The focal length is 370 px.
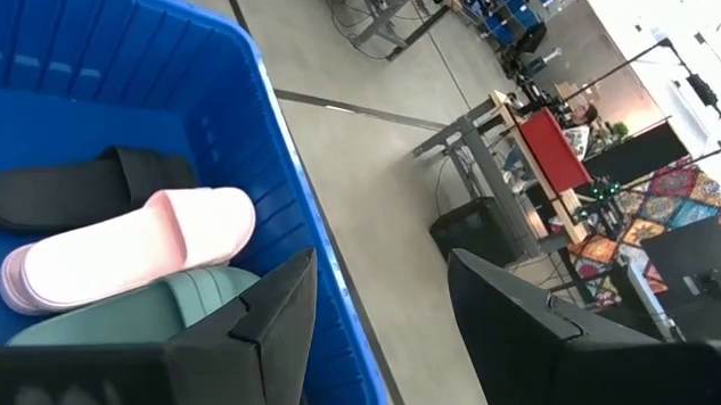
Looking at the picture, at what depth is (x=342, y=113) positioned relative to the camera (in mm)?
2772

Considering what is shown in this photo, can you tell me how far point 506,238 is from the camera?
8.311 feet

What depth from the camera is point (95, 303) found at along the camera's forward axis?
33.7 centimetres

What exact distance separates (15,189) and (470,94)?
551.0 cm

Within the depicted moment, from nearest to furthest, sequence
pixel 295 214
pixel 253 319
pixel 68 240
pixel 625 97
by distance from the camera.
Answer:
pixel 253 319, pixel 68 240, pixel 295 214, pixel 625 97

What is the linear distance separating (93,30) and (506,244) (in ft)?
8.285

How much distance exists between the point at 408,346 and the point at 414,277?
1.588 feet

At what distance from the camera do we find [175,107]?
0.598 metres

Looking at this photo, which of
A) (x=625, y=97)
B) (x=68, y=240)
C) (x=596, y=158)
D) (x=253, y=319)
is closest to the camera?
(x=253, y=319)

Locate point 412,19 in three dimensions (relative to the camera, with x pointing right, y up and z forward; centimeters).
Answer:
(60.7, 212.2, 429.1)

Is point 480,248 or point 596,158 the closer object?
point 480,248

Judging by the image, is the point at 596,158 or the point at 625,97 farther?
the point at 625,97

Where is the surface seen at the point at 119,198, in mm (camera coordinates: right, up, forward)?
(-304, 5, 461)

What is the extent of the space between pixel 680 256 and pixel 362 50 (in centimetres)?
295.3

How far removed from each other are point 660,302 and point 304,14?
336.2 cm

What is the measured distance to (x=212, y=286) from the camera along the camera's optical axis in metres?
0.396

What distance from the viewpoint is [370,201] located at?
2493 mm

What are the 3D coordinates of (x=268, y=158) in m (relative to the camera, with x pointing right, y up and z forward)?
(-0.123, 0.059, 0.496)

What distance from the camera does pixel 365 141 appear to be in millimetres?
2811

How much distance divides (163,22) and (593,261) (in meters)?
4.467

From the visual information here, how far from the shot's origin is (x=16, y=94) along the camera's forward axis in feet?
1.493

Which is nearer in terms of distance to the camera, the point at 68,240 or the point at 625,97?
the point at 68,240

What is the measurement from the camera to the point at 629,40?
4790mm
